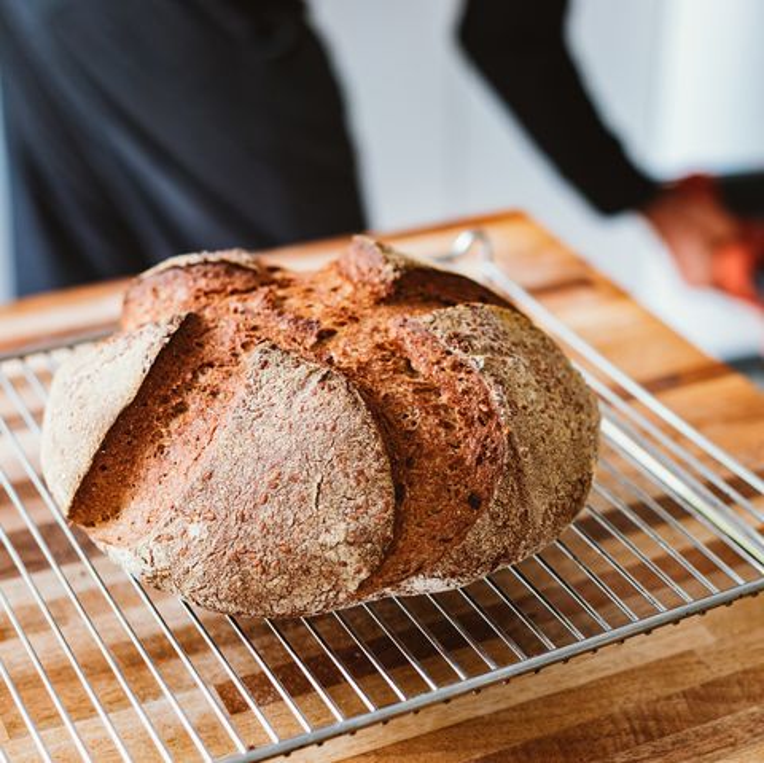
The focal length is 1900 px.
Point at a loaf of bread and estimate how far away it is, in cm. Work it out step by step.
Position in the image: (319, 434)
Edges: (46, 434), (596, 429)
Apparent size = √((596 − 46)² + (434 − 429)²) = 550 px
True size ≈ 22.0 cm
Distance from the camera = focal length × true size ÷ apparent size = 1900 × 22.0 ÷ 550 = 76.0 cm
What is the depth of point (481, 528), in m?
0.746
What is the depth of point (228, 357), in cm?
78.3
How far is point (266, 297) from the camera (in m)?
0.814
